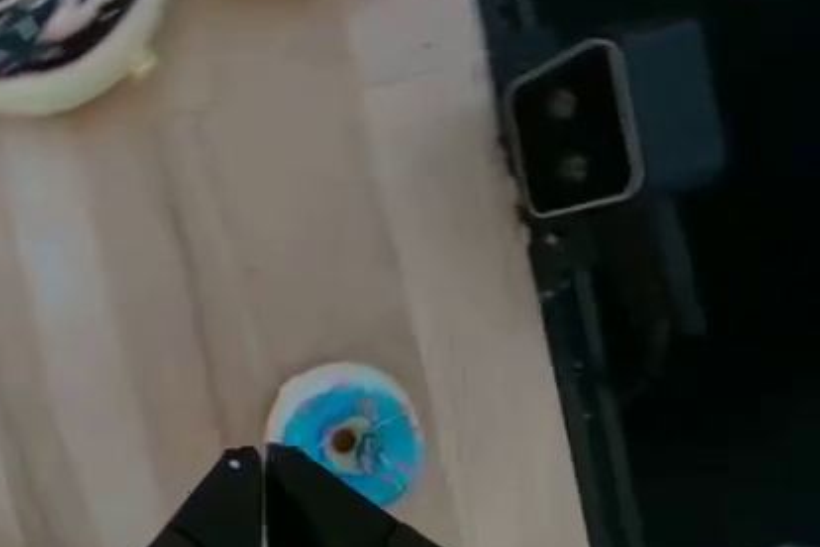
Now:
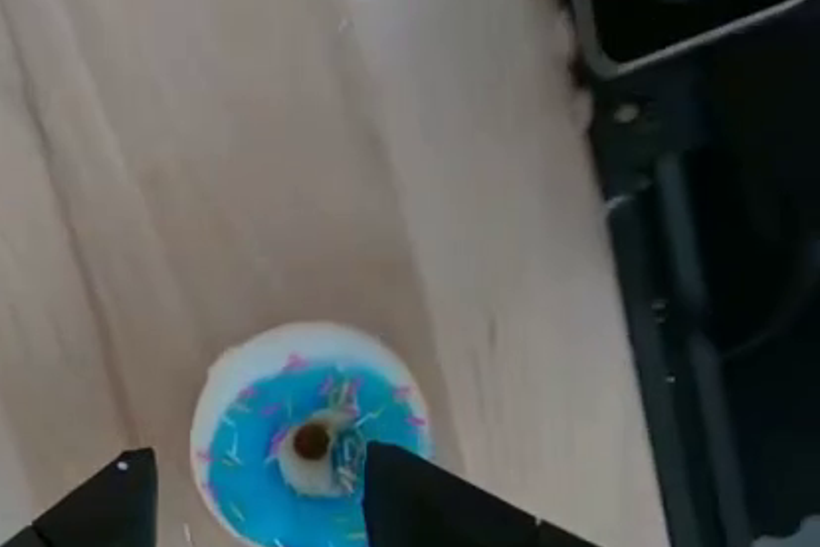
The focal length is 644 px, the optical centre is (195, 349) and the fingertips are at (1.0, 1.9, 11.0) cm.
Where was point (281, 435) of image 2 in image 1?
[325, 434]
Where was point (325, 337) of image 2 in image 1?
[355, 373]
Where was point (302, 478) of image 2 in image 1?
[337, 463]
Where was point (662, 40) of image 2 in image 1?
[567, 202]
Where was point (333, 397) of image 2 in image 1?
[360, 410]
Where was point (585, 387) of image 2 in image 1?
[526, 414]
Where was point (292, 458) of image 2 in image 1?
[331, 450]
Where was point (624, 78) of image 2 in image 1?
[547, 219]
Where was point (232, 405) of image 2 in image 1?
[295, 412]
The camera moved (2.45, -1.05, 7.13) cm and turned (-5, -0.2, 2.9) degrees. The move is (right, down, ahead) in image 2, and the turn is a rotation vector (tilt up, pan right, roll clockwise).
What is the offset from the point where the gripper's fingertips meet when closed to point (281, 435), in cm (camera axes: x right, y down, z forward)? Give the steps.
Same point in image 1: (325, 434)
Lens distortion: small
With the camera's turn undone = (325, 434) rotated by (5, 0.2, -2.9) degrees = (329, 371)
Parallax in y = 371 - 435 = -64 px
Pixels from centre = 371 - 349 = 22 px
Depth = (focal length × move down - pixels from centre × move ahead) / parallax = (644 × (-1.05) - 22 × 7.13) / (-64) = (-676.2 - 156.86) / (-64) = -833.06 / (-64) = 13.0 cm
Right of the camera = (x - centre x) × depth / focal length = (281 - 195) × 13.0 / 644 = 1.7 cm
Down from the camera = (y - centre y) × depth / focal length = (435 - 349) × 13.0 / 644 = 1.7 cm
Offset = (right, down, depth) - fingertips = (1.7, 1.7, 13.0) - (1.0, 1.9, 11.0) = (0.7, -0.2, 2.0) cm
Between the fingers? no
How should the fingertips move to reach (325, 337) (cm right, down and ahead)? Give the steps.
Same point in image 1: (355, 373)
Lens distortion: small
With the camera's turn undone = (355, 373) rotated by (5, 0.2, -2.9) degrees = (357, 309)
Parallax in x = 357 - 325 = 32 px
Pixels from centre = 357 - 195 = 162 px
Depth = (focal length × move right - pixels from centre × move ahead) / parallax = (644 × 2.45 - 162 × 7.13) / 32 = (1577.8 - 1155.06) / 32 = 422.74 / 32 = 13.2 cm
Right of the camera = (x - centre x) × depth / focal length = (325 - 195) × 13.2 / 644 = 2.7 cm
Down from the camera = (y - centre y) × depth / focal length = (337 - 349) × 13.2 / 644 = -0.2 cm
Offset = (right, down, depth) - fingertips = (2.7, -0.2, 13.2) - (1.0, 1.9, 11.0) = (1.7, -2.1, 2.2) cm
Between the fingers? no
